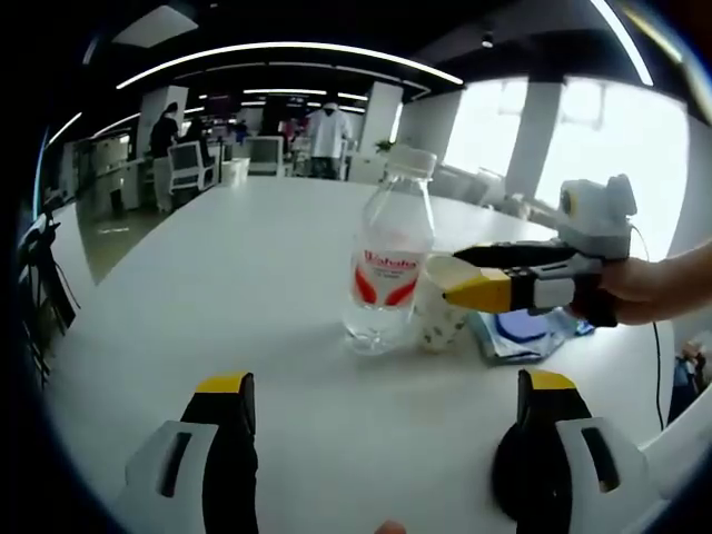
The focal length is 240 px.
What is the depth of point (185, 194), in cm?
187.7
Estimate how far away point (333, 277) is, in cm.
31.3
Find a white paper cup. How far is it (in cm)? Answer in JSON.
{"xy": [438, 322], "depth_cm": 20.7}
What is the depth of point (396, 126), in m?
5.083
